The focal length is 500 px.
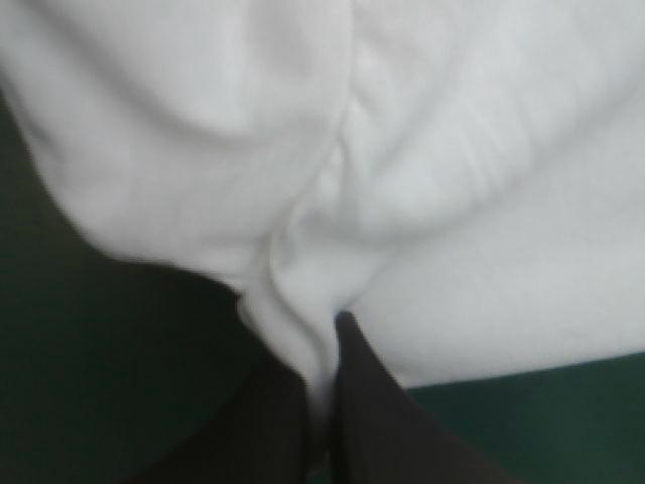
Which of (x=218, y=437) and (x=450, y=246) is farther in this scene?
(x=450, y=246)

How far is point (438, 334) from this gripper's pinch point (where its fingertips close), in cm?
3.1

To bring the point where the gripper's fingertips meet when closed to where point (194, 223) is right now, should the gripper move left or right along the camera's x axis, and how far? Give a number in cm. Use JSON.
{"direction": "left", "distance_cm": 2.7}

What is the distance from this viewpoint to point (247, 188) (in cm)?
10.2

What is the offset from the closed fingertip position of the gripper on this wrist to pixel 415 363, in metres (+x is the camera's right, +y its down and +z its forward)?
(0.024, 0.007, 0.011)

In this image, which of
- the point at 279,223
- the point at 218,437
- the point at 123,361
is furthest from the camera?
the point at 123,361

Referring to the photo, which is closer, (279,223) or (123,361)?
(279,223)

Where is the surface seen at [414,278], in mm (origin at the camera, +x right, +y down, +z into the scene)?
(24, 15, 125)

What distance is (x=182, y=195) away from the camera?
0.10 m

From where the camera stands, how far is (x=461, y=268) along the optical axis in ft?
0.41

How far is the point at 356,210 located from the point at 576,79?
0.06 m

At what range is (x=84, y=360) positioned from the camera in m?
0.14

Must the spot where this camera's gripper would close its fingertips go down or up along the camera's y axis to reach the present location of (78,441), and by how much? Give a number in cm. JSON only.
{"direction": "down", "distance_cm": 3.4}

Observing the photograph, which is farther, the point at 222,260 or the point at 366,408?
the point at 222,260

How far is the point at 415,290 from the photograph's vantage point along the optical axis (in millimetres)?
125

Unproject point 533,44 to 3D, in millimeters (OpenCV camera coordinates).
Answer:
(46, -37, 108)

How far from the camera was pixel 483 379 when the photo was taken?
0.14 metres

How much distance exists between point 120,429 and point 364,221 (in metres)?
0.10

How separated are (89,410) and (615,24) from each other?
165mm

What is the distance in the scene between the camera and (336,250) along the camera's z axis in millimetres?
110

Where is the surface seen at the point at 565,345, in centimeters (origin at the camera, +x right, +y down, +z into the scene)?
(6.6, 3.4, 13.5)

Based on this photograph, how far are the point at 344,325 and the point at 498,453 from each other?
82mm

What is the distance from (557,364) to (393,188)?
7.5 cm

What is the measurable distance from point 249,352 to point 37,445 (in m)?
0.07

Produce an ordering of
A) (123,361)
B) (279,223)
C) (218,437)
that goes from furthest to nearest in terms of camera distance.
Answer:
1. (123,361)
2. (279,223)
3. (218,437)

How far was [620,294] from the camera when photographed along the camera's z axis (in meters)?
0.13

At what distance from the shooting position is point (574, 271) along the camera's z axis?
13.0 centimetres
